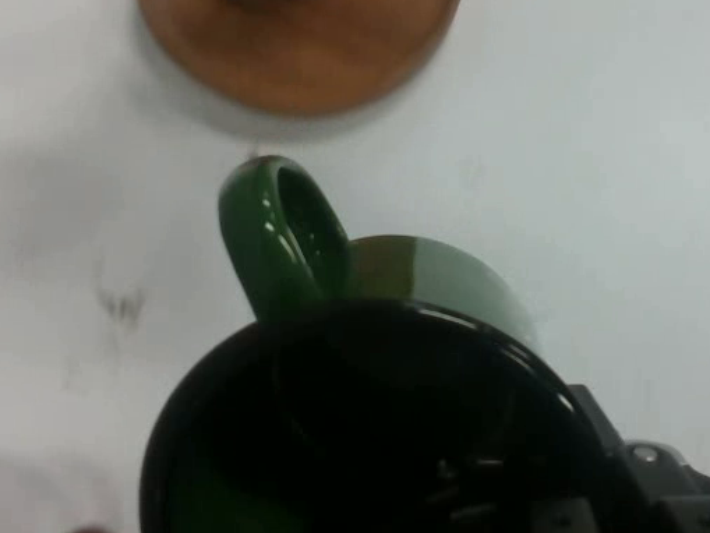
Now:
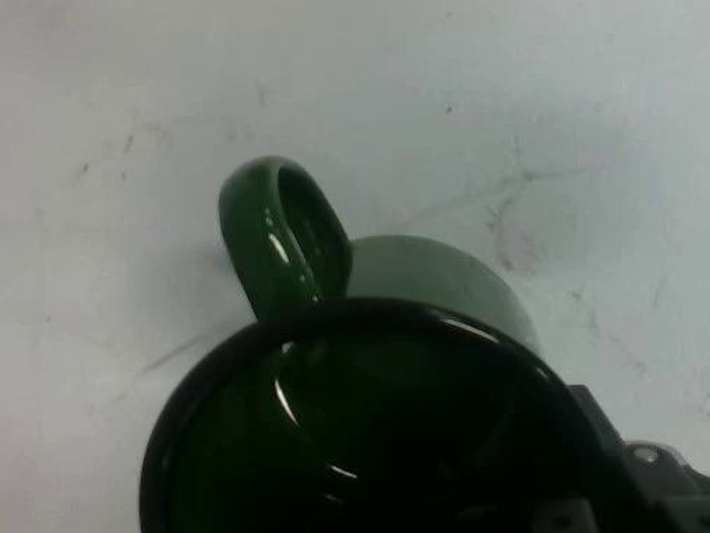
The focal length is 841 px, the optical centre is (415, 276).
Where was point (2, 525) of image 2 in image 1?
out of view
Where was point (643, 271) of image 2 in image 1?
[639, 372]
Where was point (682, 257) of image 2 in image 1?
[666, 358]
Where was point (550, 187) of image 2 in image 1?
[559, 320]
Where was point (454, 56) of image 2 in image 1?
[477, 241]
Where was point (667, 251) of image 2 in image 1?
[654, 355]
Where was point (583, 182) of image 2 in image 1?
[583, 313]
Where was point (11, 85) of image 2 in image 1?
[175, 300]
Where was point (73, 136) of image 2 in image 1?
[218, 329]
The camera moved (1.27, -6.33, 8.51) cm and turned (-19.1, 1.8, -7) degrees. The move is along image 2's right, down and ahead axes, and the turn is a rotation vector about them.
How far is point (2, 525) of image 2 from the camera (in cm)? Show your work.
Match in image 1: out of view, so can't triangulate
Depth by eye ~ 26.4 cm
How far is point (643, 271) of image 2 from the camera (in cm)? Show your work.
Match in image 1: (639, 372)
Lens distortion: small
With the camera's turn undone = (639, 372) rotated by (19.1, -1.8, 7) degrees = (617, 115)
Disparity in y = 115 - 271 = -156 px
Pixels from centre = 115 - 276 = -161 px
Depth = (focal length * move down - pixels from centre * move ahead) / disparity = (841 * (-6.33) - (-161) * 8.51) / (-156) = (-5323.53 - (-1370.11)) / (-156) = -3953.42 / (-156) = 25.3 cm
